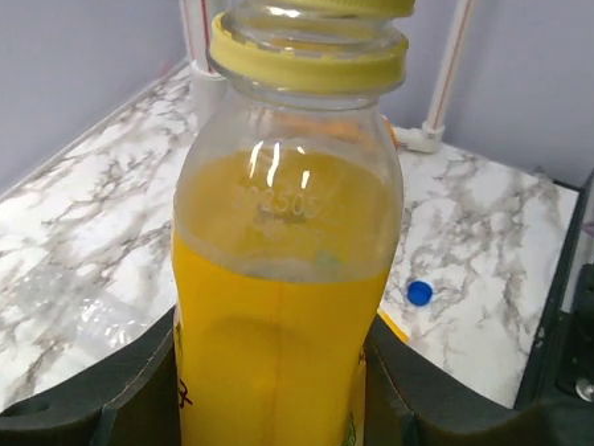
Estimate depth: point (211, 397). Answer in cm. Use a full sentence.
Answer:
From the viewpoint of this photo, point (211, 397) is 9.4 centimeters away.
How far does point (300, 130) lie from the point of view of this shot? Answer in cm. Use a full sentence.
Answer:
The range from the camera to point (300, 130) is 7.7 centimeters.
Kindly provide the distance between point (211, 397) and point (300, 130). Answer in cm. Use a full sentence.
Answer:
From point (211, 397) to point (300, 130) it is 5.1 centimeters.
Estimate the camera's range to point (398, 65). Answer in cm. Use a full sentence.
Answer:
By my estimate, point (398, 65) is 7.8 centimeters from the camera.
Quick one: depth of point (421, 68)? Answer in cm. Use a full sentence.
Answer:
The picture puts point (421, 68) at a depth of 82.3 centimeters.
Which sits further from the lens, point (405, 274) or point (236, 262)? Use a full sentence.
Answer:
Looking at point (236, 262) and point (405, 274), the one further back is point (405, 274).
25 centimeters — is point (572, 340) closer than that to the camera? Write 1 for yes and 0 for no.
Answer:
0
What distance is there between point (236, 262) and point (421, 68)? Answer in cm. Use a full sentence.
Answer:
The distance of point (236, 262) from point (421, 68) is about 80.8 centimeters.
